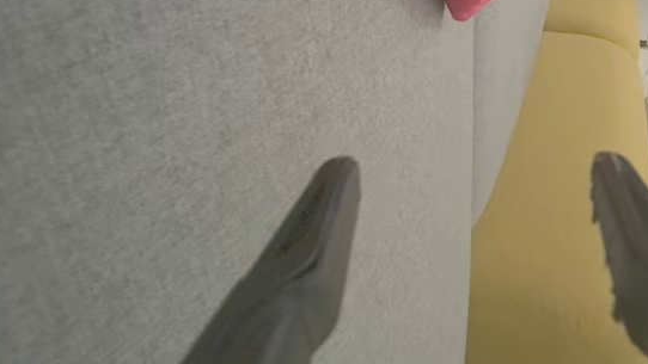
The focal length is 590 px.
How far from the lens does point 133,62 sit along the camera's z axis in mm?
142

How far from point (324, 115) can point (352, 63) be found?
0.025 m

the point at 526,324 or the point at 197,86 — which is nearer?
the point at 197,86

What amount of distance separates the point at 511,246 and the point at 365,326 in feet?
2.138

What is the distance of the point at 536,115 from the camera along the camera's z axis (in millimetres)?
1173

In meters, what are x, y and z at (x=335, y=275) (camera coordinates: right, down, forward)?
(0.002, 0.014, 0.092)

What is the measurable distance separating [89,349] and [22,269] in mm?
31

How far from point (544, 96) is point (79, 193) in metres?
1.216

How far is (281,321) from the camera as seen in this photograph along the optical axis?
0.080 meters

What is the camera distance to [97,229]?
5.93 inches

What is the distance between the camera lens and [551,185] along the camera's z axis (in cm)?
100.1

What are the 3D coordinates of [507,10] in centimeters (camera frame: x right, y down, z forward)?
(22.9, -21.8, 70.6)

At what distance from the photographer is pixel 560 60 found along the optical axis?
1.358 meters

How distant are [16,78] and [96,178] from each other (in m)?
0.030

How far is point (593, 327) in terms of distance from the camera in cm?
80.8

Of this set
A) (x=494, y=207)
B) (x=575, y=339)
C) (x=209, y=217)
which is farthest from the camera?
(x=494, y=207)

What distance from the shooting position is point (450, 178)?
42.0 cm

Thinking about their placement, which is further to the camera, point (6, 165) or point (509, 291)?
point (509, 291)

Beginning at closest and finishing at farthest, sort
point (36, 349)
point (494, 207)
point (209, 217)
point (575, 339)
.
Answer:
point (36, 349) → point (209, 217) → point (575, 339) → point (494, 207)

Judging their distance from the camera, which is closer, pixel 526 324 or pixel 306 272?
pixel 306 272

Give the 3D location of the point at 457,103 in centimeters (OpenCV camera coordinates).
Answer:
(9.3, -5.5, 41.1)

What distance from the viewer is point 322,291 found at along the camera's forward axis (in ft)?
0.284

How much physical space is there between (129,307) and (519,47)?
81.9cm
